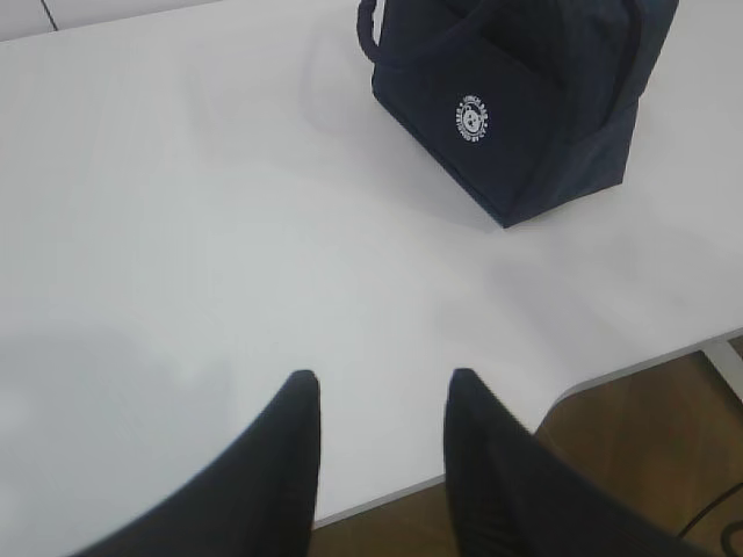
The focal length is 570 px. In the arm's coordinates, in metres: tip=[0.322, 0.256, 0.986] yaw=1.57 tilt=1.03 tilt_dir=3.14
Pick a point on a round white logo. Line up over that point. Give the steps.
Round white logo: at (474, 120)
Going straight down, the gripper lands: below the image
Gap right in the image ≈ 0.072 m
Gap up in the image ≈ 0.301 m
Image right, in the arm's axes = (cos(yaw), sin(yaw)) = (cos(1.57), sin(1.57)) = (0.001, 1.000)
Image up, in the arm's axes = (-sin(yaw), cos(yaw)) = (-1.000, 0.001)
Move = gap right × image right + gap up × image up = 0.072 × (0.001, 1.000) + 0.301 × (-1.000, 0.001) = (-0.301, 0.072) m
New position = tip + move = (0.322, 0.256) + (-0.301, 0.072) = (0.021, 0.328) m
Length of the move = √((-0.301)² + 0.072²) = 0.309 m
Lined up before moving (within 0.02 m)? 0.309 ≥ 0.02, so no
